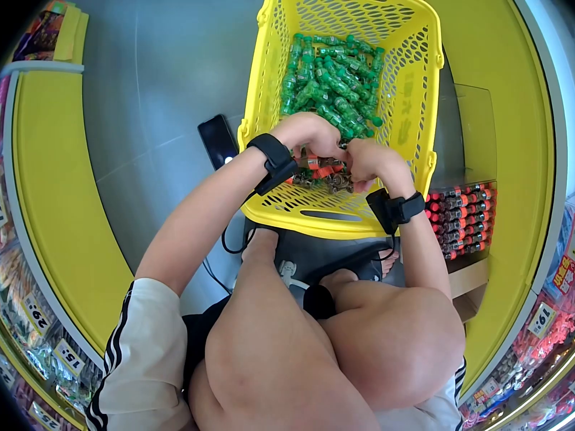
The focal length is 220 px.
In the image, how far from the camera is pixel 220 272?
66.5cm

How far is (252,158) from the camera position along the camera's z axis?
239 mm

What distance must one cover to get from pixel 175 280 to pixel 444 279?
1.181 ft

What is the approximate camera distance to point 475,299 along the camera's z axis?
0.499 m

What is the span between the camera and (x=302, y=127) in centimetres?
25.3

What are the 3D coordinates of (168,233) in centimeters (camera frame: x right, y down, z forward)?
(-12.4, 1.8, 20.6)

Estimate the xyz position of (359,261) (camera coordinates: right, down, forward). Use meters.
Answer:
(0.206, 0.132, 0.599)

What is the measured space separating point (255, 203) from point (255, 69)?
21.6 centimetres

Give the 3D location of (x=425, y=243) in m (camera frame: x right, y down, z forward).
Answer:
(0.186, 0.037, 0.256)

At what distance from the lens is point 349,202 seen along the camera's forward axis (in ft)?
1.422

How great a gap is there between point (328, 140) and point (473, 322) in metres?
0.798

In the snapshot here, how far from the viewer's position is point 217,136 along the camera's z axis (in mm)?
507

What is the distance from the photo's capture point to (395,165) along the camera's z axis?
261 millimetres

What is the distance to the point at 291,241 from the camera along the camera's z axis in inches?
24.22

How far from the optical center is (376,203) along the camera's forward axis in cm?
32.3
